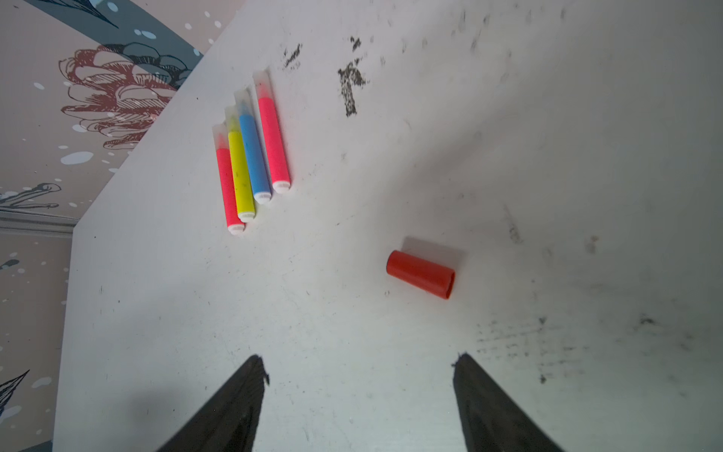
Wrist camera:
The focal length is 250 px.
Q1. If the short solid red plastic cap @ [420, 274] were put where the translucent whitish cap @ [261, 80] is and the translucent whitish cap @ [261, 80] where the short solid red plastic cap @ [420, 274] is, would the translucent whitish cap @ [261, 80] be moving toward the camera?
A1. yes

Q2. Moving at the same steady speed straight from the camera, which could the gripper reach last, the translucent whitish cap @ [261, 80] or the short solid red plastic cap @ [420, 274]?
A2. the translucent whitish cap

Q3. If a spotlight sweeping sideways lit the short solid red plastic cap @ [420, 274] first and then the translucent whitish cap @ [261, 80], which way was it moving, right or left?
A3. left

Q4. Using top-left origin pixel coordinates, which of the translucent whitish cap @ [261, 80] or the short solid red plastic cap @ [420, 274] has the maximum vertical coordinate?
A4. the short solid red plastic cap

Q5. Someone named the side of the short solid red plastic cap @ [420, 274] that the translucent whitish cap @ [261, 80] is on and got it wrong. Which side did they name, left or right?
A5. right

Q6. Turn the image a quarter turn counterclockwise. Which of the short solid red plastic cap @ [420, 274] or the translucent whitish cap @ [261, 80] would then be further right?
A6. the short solid red plastic cap

